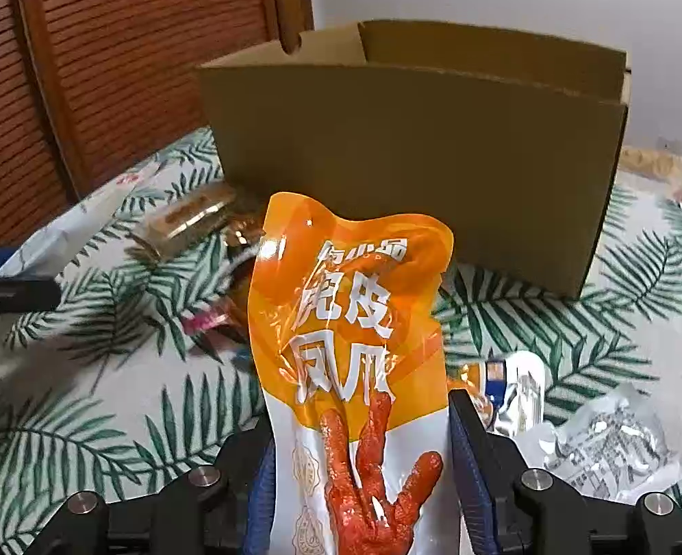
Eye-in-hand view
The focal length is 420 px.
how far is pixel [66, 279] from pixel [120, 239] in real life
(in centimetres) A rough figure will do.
That's roughly 6 cm.
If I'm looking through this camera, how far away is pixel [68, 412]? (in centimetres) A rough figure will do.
20 cm from the camera.
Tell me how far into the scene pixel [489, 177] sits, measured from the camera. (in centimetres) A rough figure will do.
Maybe 22 cm.
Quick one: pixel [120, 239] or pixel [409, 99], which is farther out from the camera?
Pixel [120, 239] lies farther out.
